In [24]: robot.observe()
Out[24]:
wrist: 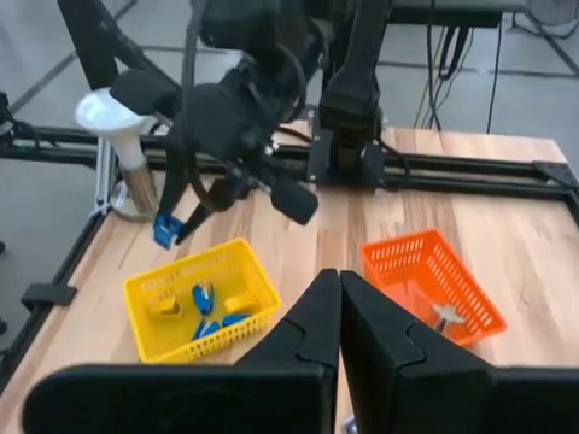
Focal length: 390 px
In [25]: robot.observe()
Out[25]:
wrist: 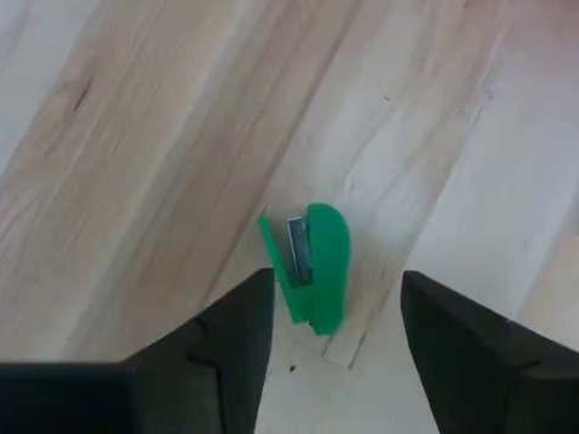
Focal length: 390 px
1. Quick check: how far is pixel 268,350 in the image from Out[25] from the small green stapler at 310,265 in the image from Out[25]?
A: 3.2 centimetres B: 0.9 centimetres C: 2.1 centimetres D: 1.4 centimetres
A
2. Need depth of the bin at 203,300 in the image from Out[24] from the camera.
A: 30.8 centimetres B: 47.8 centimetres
B
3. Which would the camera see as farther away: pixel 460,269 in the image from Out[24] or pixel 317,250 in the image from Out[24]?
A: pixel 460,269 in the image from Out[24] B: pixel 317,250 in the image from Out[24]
B
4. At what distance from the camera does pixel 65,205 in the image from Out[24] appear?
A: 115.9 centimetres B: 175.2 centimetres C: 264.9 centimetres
B
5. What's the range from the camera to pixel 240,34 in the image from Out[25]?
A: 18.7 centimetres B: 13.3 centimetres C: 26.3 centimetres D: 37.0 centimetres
B
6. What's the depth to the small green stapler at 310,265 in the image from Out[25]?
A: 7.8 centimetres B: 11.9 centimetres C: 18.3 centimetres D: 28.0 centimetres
B
